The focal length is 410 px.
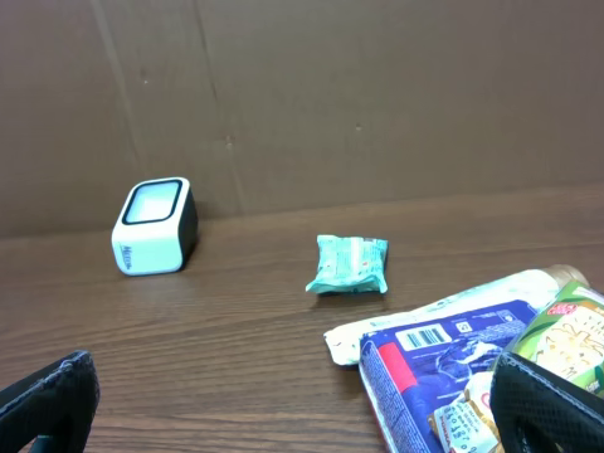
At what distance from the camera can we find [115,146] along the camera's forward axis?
2.072ft

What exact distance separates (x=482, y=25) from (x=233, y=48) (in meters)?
0.322

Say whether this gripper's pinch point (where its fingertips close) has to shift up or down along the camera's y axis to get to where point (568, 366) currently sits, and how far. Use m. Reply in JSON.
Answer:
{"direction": "down", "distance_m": 0.030}

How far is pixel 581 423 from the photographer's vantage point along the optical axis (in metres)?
0.067

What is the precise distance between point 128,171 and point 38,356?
0.329 m

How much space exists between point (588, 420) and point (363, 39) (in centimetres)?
54.2

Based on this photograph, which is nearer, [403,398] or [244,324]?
[403,398]

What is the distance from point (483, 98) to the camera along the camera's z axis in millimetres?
550

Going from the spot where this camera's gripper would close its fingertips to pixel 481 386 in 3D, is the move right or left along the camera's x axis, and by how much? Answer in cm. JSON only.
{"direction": "right", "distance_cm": 9.1}

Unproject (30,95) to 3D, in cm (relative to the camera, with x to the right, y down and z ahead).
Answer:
(-41.5, -20.1, 60.7)

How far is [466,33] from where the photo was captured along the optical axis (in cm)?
51.7

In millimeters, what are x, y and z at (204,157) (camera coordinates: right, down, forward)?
(-151, -106, 626)

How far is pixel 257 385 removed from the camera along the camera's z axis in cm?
33.2

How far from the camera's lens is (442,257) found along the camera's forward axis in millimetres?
465

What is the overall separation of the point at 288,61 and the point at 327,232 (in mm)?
239

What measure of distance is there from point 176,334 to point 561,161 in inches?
21.87

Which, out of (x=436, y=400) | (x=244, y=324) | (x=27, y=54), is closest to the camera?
(x=436, y=400)

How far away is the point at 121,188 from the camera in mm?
662

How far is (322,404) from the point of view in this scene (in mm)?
307

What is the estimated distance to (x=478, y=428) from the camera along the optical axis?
0.613 ft

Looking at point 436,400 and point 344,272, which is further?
point 344,272

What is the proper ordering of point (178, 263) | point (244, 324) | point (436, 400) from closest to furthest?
point (436, 400), point (244, 324), point (178, 263)

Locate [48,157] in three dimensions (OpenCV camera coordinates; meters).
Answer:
(-0.414, -0.112, 0.651)

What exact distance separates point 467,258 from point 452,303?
0.150 meters

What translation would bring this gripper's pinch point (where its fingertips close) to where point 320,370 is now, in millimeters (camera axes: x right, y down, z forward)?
(17, 85, 243)

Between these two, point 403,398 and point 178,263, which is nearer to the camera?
point 403,398

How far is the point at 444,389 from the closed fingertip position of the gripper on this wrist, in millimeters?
167
